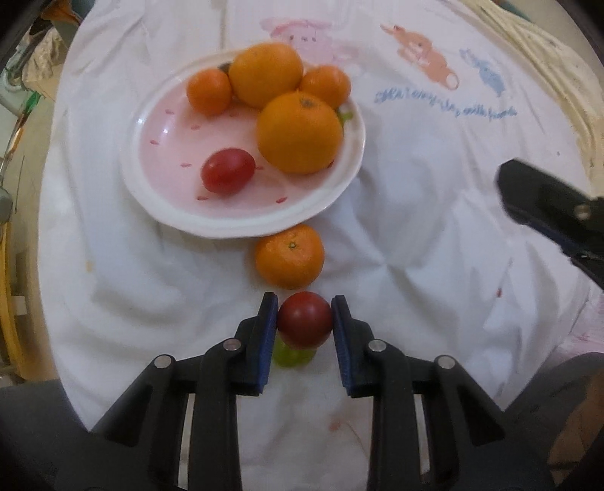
> Could you check which is nearer to the camera, the green grape located at x=291, y=357 or the dark red tomato located at x=305, y=319? Answer in a sentence.
Depth-wise, of the green grape located at x=291, y=357 and the dark red tomato located at x=305, y=319, the nearer is the dark red tomato.
> Could you check which is nearer to the camera, the surface at x=298, y=274 or the surface at x=486, y=233? Answer in a sentence.
Depth-wise, of the surface at x=298, y=274 and the surface at x=486, y=233, the nearer is the surface at x=298, y=274.
> Could you check which is nearer to the camera, the surface at x=405, y=59 or the loose mandarin located at x=290, y=255? Answer in a sentence.
Depth-wise, of the surface at x=405, y=59 and the loose mandarin located at x=290, y=255, the nearer is the loose mandarin located at x=290, y=255.
> What's the range from the camera to the surface at x=215, y=212? Tell me briefly.
The surface at x=215, y=212 sits 14.8 cm from the camera.
> The red cherry tomato located at x=227, y=171 — depth? Answer in a sentence.
As far as I can tell, the red cherry tomato located at x=227, y=171 is 14.4 cm from the camera.
